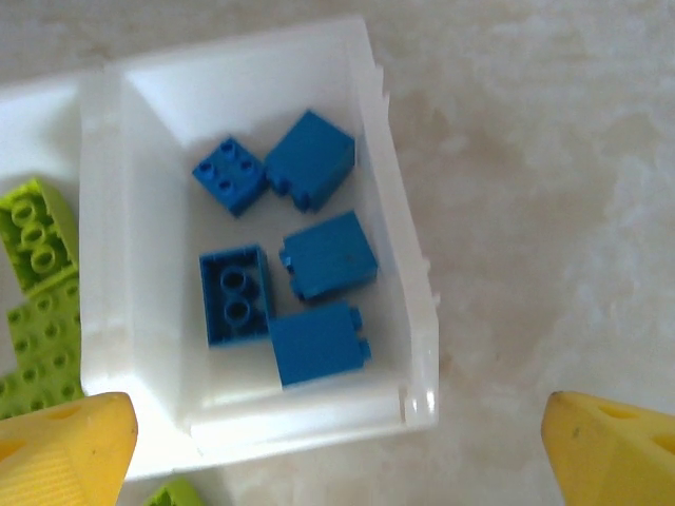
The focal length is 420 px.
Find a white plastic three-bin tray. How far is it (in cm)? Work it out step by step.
Position in the image: (118, 132)
Edges: (178, 49), (258, 456)
Span in pixels = √((258 - 178)² + (456 - 49)²) = 415 px
Real span ≈ 18.5 cm
Depth = focal length × real span / span in pixels = 420 × 18.5 / 415 = 18.7 cm
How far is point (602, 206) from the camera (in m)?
0.23
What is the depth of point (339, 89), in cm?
21.1
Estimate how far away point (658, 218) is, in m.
0.23
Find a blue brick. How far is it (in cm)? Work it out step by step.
Position in the image: (230, 173)
Edges: (212, 154), (256, 198)
Span in pixels = √((256 - 212)² + (198 - 154)²) = 62 px
Real span ≈ 3.4 cm
Depth = focal length × real span / span in pixels = 420 × 3.4 / 62 = 23.0 cm
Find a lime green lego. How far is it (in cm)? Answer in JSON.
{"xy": [38, 226], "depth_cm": 22.8}
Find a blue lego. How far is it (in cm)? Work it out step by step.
Position in the image: (310, 162)
Edges: (282, 195), (337, 129)
Span in pixels = √((337 - 282)² + (195 - 129)²) = 86 px
Real span ≈ 4.8 cm
Depth = focal length × real span / span in pixels = 420 × 4.8 / 86 = 23.4 cm
